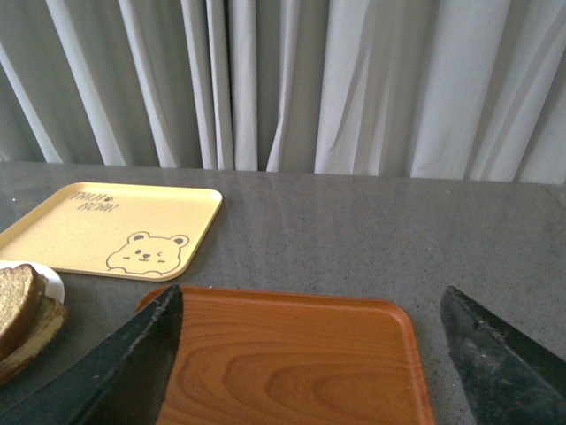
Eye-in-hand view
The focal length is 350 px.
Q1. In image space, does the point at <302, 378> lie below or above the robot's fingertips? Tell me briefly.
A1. In the photo, the point at <302, 378> is below the robot's fingertips.

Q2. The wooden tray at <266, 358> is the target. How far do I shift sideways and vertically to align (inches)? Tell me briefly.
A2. Shift it 1.0 inches left and 9.0 inches down.

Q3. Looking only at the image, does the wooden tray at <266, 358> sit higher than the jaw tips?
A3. No.

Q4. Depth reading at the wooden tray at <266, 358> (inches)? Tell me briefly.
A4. It's about 13.8 inches away.

